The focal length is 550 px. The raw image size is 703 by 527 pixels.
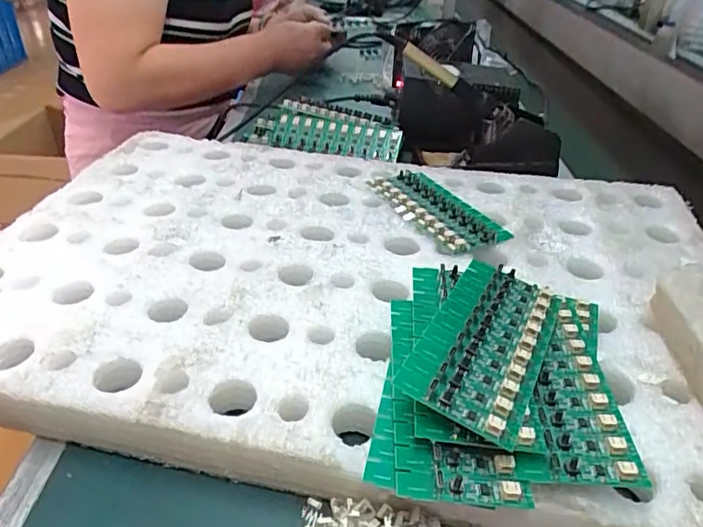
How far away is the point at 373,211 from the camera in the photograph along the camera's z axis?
487 millimetres

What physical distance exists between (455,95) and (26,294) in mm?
490

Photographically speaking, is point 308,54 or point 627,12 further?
point 627,12

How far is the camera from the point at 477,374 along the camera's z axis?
0.937ft

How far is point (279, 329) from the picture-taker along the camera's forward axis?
1.162 feet

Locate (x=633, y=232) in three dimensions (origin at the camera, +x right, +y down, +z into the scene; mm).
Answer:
(239, -27, 468)

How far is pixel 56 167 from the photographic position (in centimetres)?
151.1

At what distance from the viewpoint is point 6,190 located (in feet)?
5.076

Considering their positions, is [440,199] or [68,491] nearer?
[68,491]

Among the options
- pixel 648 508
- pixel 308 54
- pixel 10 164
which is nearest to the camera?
pixel 648 508

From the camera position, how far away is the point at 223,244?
17.18 inches

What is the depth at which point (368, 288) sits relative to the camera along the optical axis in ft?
1.296

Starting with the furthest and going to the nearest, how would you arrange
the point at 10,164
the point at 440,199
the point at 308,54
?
the point at 10,164, the point at 308,54, the point at 440,199

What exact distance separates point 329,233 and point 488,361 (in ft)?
0.659

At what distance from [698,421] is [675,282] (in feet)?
0.294

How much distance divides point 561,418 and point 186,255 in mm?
282

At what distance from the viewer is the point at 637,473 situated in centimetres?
25.6

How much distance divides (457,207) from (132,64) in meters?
0.568

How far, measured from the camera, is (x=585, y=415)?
0.946 ft

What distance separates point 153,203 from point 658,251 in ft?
1.400

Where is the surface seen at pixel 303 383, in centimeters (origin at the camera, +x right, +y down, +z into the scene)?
(-2.8, 6.9, 31.6)

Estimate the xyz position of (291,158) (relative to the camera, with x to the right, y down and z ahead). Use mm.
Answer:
(-63, -110, 577)
